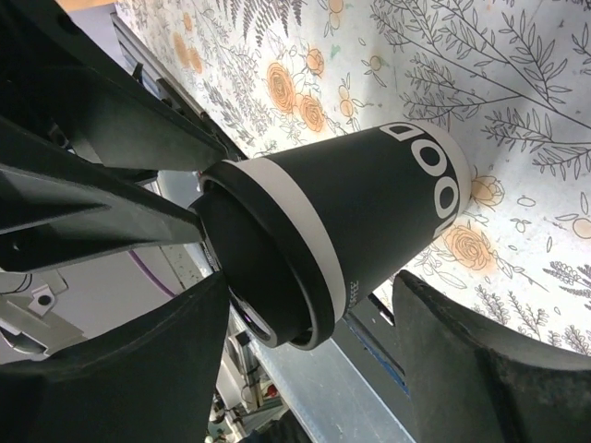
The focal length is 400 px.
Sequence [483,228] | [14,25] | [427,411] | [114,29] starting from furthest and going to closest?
[114,29] > [483,228] > [14,25] > [427,411]

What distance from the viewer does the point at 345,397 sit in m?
0.490

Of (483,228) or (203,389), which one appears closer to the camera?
(203,389)

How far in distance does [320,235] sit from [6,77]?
0.457 ft

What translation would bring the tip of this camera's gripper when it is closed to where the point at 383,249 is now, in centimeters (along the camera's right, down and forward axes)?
(2.9, -0.9, 0.8)

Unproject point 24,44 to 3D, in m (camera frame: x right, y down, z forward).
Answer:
(-0.099, -0.065, 0.150)

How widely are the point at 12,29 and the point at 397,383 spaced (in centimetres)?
35.2

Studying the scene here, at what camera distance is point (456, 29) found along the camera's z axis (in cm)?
17.1

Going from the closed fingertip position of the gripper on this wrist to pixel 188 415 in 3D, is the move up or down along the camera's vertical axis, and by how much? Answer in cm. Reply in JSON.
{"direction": "down", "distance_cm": 2.7}

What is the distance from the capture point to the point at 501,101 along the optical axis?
167 millimetres

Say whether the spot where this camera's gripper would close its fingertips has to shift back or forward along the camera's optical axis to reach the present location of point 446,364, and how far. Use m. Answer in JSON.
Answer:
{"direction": "back", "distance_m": 0.066}

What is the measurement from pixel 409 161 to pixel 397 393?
268 millimetres

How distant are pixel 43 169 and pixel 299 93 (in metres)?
0.203

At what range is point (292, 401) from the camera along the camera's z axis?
0.757m

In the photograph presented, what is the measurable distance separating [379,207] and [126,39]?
25.62 inches

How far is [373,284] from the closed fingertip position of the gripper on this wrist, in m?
0.029

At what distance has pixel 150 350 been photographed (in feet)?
0.254

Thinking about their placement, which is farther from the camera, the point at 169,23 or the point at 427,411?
the point at 169,23

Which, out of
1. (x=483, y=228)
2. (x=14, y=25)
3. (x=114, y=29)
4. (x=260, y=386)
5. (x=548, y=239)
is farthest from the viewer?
(x=260, y=386)

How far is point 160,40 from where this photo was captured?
0.519 meters

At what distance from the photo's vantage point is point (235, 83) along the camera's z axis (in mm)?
382

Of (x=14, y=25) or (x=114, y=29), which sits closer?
(x=14, y=25)

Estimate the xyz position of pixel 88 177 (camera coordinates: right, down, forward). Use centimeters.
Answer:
(-6.9, -1.5, 13.6)

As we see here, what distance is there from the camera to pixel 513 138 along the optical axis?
169mm

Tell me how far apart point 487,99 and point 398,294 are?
0.334ft

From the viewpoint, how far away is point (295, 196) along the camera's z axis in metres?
0.143

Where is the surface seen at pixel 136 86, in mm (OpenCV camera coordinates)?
(-64, -55, 164)
